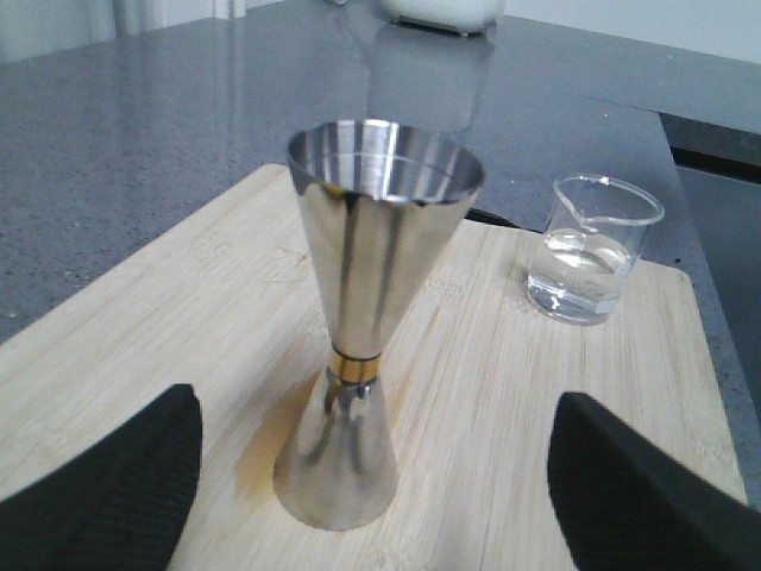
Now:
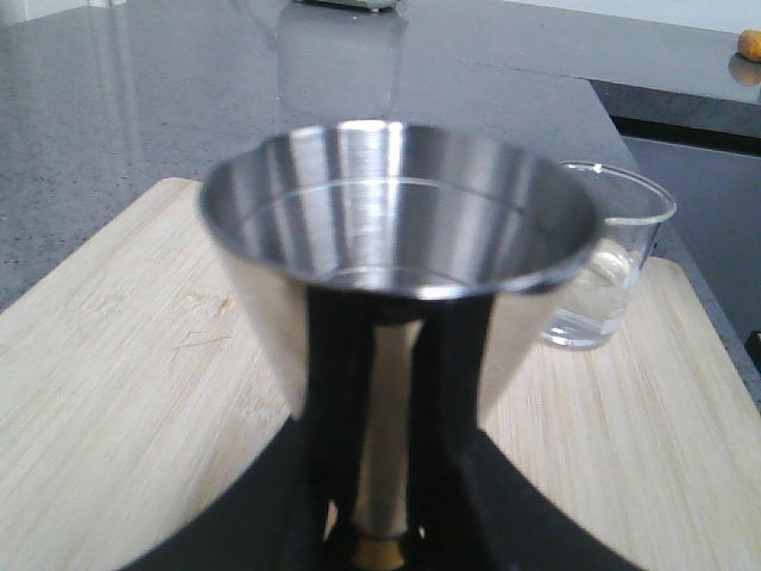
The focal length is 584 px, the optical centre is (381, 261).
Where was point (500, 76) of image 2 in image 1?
[571, 103]
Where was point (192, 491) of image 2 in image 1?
[270, 369]
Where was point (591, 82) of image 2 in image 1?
[661, 115]
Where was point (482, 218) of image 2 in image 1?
moved
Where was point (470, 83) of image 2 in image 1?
[540, 107]
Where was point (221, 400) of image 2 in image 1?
[295, 318]
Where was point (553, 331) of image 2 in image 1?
[555, 307]
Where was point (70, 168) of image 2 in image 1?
[195, 150]
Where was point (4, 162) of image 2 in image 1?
[145, 141]
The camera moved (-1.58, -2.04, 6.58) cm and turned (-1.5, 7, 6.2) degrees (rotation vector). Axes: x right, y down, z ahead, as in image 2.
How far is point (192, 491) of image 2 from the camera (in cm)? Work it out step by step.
In image 1: (270, 369)
Lens distortion: small
With the camera's turn undone = (270, 369) rotated by (1.5, -7, -6.2) degrees = (207, 372)
Shift in y = 372 - 491 = -119 px
Pixels from centre = 372 - 261 = 111 px
Depth = (focal length * move down - pixels from centre * move ahead) / shift = (584 * (-2.04) - 111 * 6.58) / (-119) = (-1191.36 - 730.38) / (-119) = -1921.74 / (-119) = 16.1 cm
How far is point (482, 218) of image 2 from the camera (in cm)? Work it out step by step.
In image 1: it moved, so can't triangulate
Estimated depth ≈ 10.9 cm
